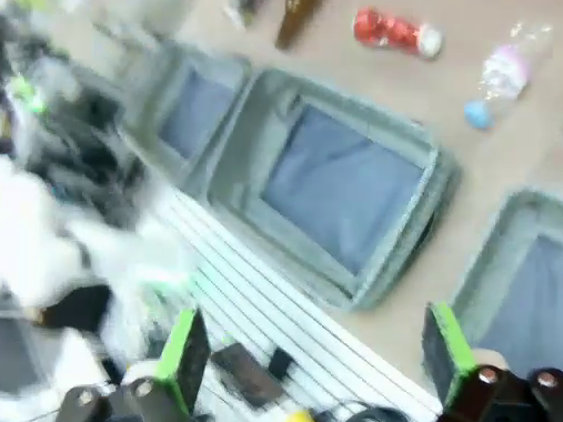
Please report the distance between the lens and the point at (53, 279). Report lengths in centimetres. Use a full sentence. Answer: The camera sees the point at (53, 279) at a depth of 68.2 centimetres.
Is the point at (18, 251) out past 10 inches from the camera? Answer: yes
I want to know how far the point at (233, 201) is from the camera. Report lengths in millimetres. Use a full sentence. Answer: The point at (233, 201) appears at a camera distance of 619 millimetres.
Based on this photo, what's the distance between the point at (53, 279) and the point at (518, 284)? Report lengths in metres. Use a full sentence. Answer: The Euclidean distance from the point at (53, 279) to the point at (518, 284) measures 0.759 metres.
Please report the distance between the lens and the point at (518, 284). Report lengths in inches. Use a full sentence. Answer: From where the picture was taken, the point at (518, 284) is about 15.0 inches away.
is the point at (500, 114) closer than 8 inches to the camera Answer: no
